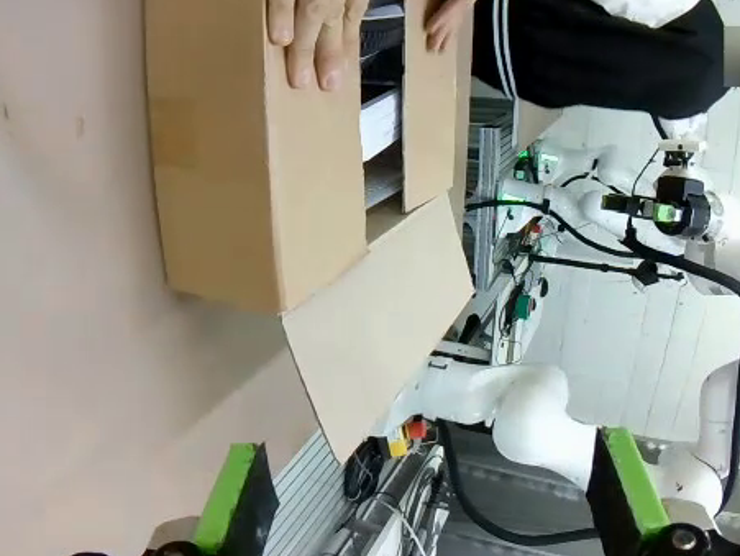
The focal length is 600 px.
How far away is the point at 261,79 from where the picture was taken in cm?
32.5

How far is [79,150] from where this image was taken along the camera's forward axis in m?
0.329

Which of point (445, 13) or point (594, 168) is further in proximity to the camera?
point (594, 168)

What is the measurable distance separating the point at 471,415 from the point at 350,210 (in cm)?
68.4

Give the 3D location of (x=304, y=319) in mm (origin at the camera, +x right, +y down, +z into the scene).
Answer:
(-46, 29, 418)

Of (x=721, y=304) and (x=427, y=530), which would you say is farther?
(x=721, y=304)

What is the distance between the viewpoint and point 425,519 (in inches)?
53.33

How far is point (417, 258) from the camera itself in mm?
589

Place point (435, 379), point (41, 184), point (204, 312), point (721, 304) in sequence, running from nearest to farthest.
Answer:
point (41, 184), point (204, 312), point (435, 379), point (721, 304)

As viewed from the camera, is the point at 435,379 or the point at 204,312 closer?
the point at 204,312

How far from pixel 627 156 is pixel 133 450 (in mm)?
2984

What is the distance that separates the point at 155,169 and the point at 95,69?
0.280 ft

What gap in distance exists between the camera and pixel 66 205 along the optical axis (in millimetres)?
329

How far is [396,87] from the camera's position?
0.500 m

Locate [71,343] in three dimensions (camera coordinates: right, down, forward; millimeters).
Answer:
(-192, 43, 350)

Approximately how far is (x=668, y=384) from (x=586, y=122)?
5.756 ft

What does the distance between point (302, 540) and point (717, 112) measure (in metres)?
2.965

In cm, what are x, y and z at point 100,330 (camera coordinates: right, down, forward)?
(-18.1, 3.6, 37.2)

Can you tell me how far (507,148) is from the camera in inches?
76.53

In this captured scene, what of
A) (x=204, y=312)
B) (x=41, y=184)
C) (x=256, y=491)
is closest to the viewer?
(x=256, y=491)

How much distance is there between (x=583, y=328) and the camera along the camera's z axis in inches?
140.98

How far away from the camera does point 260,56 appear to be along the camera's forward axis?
320 mm

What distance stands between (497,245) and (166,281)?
5.681 ft
